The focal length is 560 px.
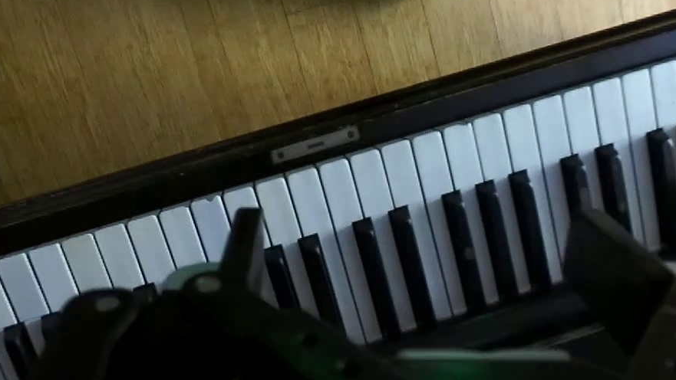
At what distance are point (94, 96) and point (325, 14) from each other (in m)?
0.482

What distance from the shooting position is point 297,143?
417 mm

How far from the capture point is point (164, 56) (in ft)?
3.536

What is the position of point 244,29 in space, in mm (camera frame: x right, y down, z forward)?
(-185, -318, 1092)

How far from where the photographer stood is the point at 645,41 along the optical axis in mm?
437

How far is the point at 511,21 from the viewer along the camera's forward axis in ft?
3.868

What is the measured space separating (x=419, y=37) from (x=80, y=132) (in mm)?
706

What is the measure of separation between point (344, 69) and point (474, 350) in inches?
31.53

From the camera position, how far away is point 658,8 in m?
1.235

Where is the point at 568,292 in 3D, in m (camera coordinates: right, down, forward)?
(0.178, 0.079, 0.450)

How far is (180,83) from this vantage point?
1.092 metres

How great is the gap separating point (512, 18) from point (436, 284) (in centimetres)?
90.3

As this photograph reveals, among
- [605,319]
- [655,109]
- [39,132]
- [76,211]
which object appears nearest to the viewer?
[605,319]

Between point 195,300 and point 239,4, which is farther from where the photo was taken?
point 239,4

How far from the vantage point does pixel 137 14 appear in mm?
1057

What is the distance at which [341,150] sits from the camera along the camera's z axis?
419mm

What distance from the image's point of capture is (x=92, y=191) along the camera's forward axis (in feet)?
1.358

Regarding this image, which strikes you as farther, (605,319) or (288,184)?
(288,184)

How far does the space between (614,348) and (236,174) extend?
30.4cm

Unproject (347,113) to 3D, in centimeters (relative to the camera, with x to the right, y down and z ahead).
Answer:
(0.7, -6.2, 45.1)

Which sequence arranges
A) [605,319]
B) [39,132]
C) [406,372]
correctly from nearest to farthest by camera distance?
[406,372] → [605,319] → [39,132]

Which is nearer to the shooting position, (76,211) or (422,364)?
(422,364)

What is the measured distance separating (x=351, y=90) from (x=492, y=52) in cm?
30.8
